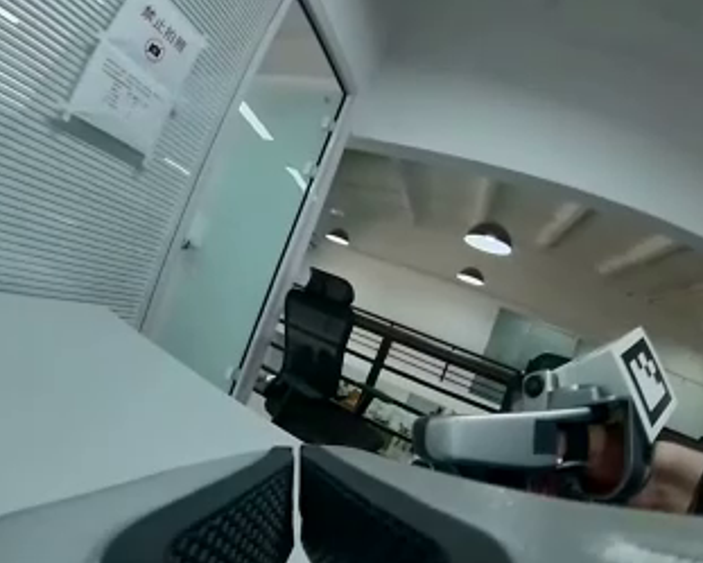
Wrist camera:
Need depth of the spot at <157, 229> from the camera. The depth is 110.8 centimeters.
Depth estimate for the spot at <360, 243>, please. The camera is 527.1 centimeters from the spot at <360, 243>.
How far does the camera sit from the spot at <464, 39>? That's 223.6 centimeters.
